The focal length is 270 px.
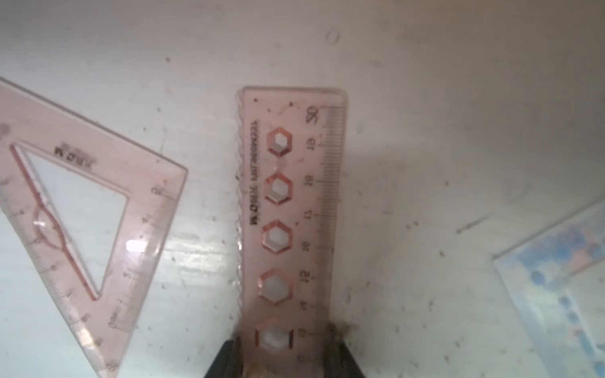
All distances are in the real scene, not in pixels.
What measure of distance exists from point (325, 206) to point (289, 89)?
0.100 ft

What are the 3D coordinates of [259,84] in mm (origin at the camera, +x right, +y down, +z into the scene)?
(-11, -25, 71)

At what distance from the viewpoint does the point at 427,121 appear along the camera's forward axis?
0.250ft

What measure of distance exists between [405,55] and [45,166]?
10.3 cm

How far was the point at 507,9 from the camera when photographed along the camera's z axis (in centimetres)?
7.2

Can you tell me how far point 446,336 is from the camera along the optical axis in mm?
89

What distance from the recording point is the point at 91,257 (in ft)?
0.250

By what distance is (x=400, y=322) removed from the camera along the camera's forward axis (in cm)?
8.7

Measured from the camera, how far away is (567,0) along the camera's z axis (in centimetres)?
7.3

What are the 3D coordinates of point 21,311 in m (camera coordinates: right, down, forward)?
(-0.093, 0.038, 0.080)

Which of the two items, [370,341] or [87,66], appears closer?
[87,66]

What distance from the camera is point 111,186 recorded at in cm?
7.3

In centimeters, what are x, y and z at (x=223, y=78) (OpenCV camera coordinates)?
(-2.1, -2.7, 7.0)

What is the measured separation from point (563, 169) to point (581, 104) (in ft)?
0.053

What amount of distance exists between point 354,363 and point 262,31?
90mm

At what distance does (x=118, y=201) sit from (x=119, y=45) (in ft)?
0.129

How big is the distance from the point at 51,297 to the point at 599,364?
17.7 centimetres

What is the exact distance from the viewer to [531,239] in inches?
3.31

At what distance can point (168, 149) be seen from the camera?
0.072 meters
